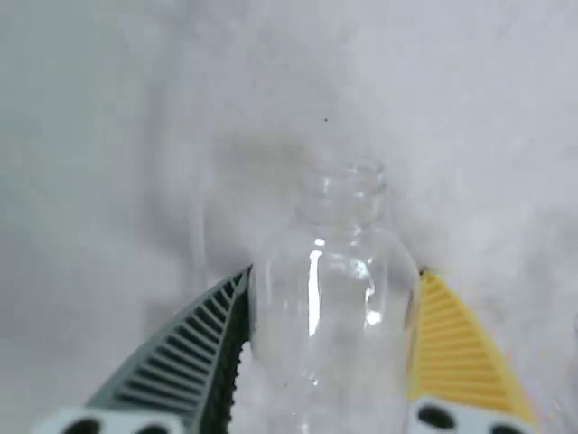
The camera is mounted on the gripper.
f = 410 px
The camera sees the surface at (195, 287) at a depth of 126 mm.
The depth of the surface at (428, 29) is 100 mm.
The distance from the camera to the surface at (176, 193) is 115 mm.
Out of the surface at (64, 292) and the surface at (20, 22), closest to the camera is the surface at (20, 22).
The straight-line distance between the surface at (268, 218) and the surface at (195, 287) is 33 mm.
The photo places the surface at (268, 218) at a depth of 117 mm.
